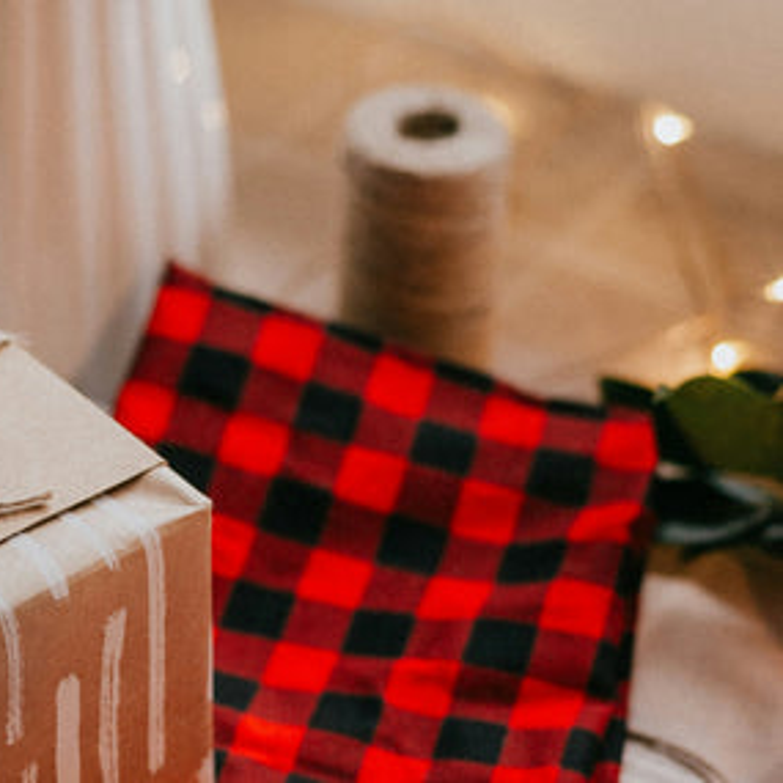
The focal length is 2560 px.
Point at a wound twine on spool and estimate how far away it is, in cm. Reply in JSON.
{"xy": [424, 218], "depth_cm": 90.8}
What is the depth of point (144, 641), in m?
0.706
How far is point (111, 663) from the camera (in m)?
0.703
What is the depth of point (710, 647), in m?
0.859
